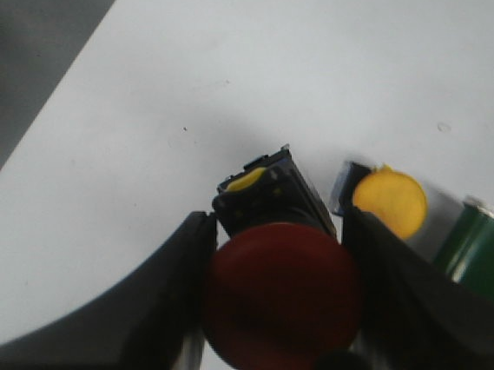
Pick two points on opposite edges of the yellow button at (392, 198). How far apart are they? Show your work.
Physical span: about 3.7 cm
Edge pixels: (364, 178), (423, 220)
Span in the image = sqrt((423 - 364)^2 + (220 - 178)^2) = 72 px
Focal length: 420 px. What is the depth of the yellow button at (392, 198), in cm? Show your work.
Depth = focal length * physical span / span in the image = 420 * 3.7 / 72 = 21.6 cm
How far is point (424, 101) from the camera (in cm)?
29.2
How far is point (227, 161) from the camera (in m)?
0.28
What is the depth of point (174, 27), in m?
0.28
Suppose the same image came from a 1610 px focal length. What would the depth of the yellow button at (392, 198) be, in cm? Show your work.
Depth = focal length * physical span / span in the image = 1610 * 3.7 / 72 = 82.7 cm
